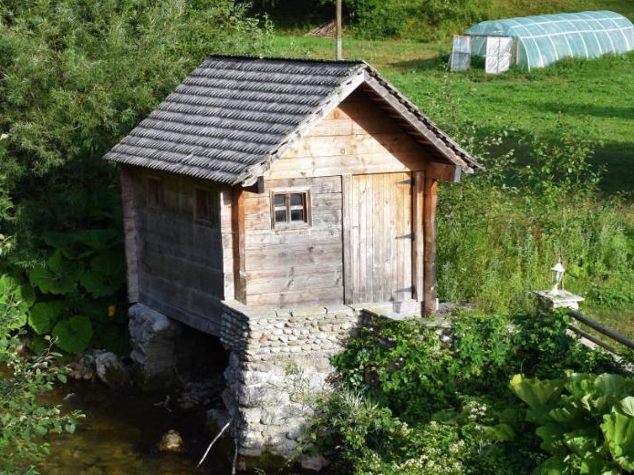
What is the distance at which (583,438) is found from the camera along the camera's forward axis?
11413 millimetres

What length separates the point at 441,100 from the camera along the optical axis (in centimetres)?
1985

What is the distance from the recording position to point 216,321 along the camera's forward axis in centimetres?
1641

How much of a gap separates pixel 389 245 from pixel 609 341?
11.4ft

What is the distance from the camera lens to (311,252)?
16.0 meters

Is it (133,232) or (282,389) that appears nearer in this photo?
(282,389)

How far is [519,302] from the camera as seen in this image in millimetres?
16479

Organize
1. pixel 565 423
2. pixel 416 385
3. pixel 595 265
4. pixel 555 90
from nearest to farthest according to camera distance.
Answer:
pixel 565 423
pixel 416 385
pixel 595 265
pixel 555 90

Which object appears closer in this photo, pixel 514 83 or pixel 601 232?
pixel 601 232

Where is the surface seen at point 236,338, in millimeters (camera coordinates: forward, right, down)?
(15387, -1112, 1403)

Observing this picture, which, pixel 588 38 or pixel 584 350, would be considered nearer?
pixel 584 350

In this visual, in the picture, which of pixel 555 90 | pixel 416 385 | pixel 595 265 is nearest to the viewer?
pixel 416 385

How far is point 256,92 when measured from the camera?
54.3 ft

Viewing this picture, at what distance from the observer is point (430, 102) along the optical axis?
21.3 metres

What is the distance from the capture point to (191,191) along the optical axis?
16.7 metres

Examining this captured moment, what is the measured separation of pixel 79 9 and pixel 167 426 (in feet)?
26.9

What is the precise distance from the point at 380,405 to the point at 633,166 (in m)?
12.4

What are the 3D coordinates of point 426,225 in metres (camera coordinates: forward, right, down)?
(16.60, 1.61, -0.17)

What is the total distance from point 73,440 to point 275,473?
127 inches

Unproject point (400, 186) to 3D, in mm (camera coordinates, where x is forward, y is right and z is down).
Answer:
(16540, 1231, -749)

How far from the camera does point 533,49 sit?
117ft

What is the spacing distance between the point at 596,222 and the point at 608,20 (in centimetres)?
2087

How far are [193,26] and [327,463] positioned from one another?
33.8 ft
